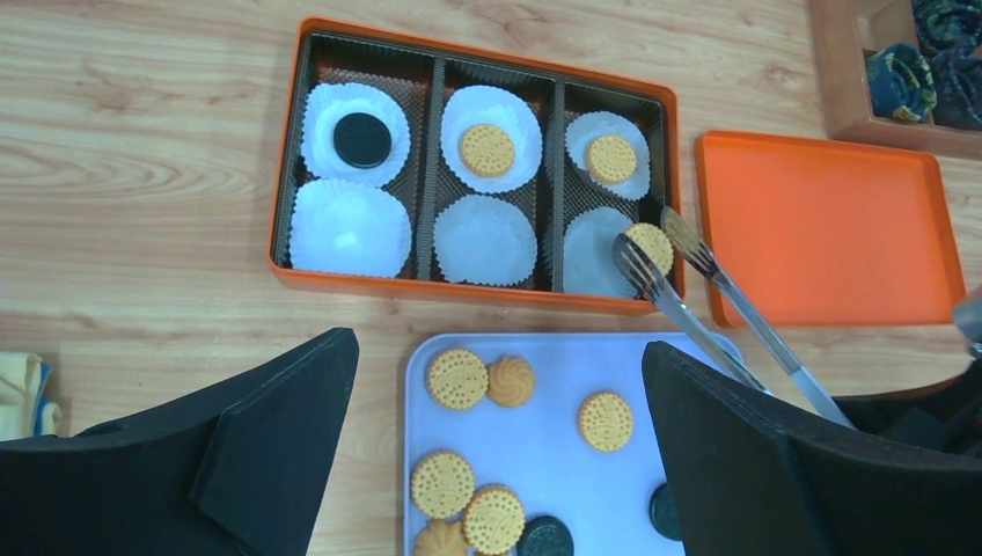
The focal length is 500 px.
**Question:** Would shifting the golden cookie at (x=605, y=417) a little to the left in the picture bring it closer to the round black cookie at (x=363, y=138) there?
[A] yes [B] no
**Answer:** [A] yes

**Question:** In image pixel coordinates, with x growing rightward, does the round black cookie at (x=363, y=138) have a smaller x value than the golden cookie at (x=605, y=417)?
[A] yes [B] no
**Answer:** [A] yes

